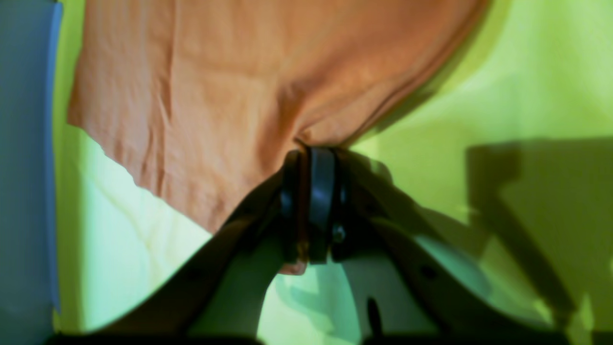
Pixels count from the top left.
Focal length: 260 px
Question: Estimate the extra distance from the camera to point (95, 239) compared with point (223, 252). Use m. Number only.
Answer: 0.201

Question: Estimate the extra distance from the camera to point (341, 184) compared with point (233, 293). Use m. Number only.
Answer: 0.023

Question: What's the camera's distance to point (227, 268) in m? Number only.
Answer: 0.062

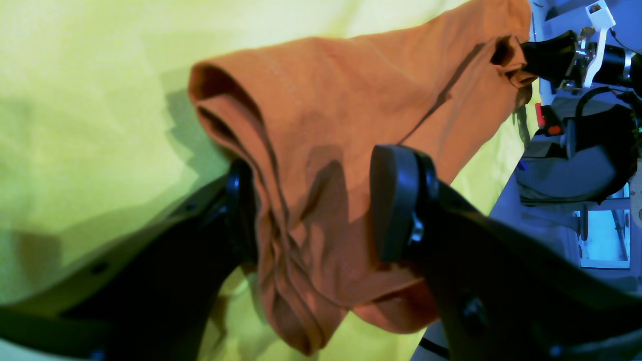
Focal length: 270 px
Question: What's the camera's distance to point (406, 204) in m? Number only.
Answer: 0.085

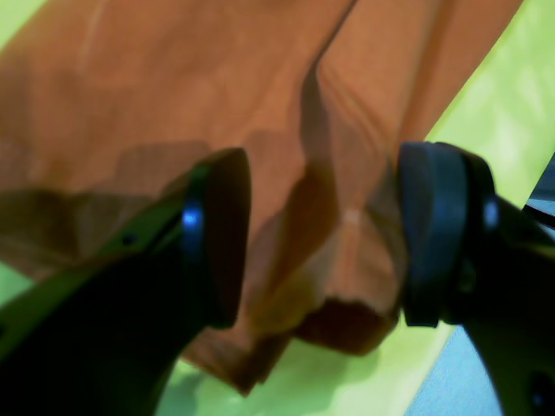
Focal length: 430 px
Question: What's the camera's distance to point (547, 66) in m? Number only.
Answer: 0.207

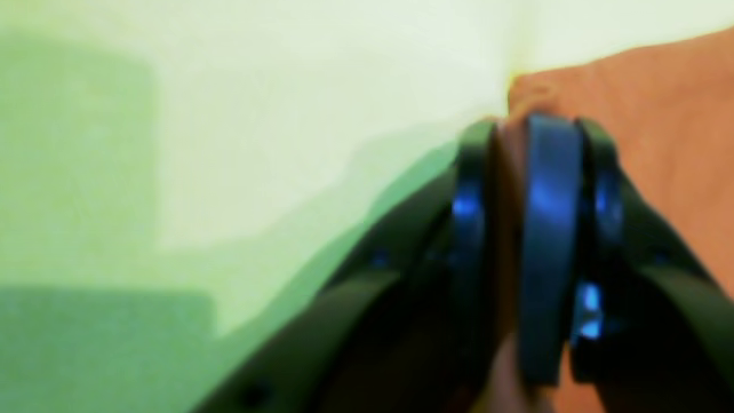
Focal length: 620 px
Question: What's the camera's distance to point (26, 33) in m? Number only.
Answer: 0.122

